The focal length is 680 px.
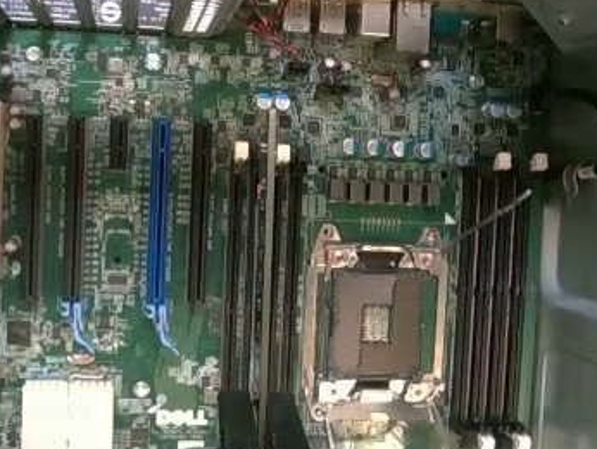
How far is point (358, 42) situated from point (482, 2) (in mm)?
61

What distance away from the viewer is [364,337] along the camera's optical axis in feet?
1.20

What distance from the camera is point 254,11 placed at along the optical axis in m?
0.33

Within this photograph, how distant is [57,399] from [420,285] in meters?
0.20

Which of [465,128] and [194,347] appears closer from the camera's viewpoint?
[194,347]

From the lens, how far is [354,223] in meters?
0.36

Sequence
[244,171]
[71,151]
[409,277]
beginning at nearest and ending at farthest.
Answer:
1. [71,151]
2. [244,171]
3. [409,277]

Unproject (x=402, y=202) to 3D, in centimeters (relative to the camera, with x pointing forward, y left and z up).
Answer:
(36.4, -5.3, 1.1)

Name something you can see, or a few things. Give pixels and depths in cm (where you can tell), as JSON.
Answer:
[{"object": "ram", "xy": [271, 251]}, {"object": "processor socket", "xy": [370, 320], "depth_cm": 36.5}]

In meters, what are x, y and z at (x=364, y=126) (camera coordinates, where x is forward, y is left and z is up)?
(0.360, -0.034, 0.051)

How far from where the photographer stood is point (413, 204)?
0.37 metres

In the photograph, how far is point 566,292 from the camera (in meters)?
0.37

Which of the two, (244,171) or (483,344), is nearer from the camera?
(244,171)

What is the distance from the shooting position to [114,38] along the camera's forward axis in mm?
326

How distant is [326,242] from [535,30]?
0.525 feet

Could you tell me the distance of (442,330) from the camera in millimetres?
376

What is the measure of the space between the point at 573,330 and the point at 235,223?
0.588ft

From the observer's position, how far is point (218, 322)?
347mm
